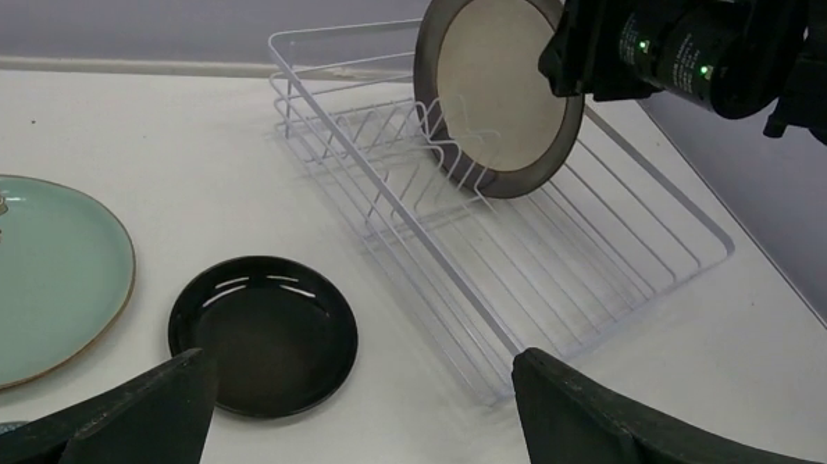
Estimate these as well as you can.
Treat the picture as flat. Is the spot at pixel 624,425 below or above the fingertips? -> below
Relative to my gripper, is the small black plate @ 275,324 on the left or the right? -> left
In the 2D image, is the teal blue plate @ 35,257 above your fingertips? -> yes
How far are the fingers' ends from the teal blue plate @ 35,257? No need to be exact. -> 39cm
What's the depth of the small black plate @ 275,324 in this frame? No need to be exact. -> 46cm
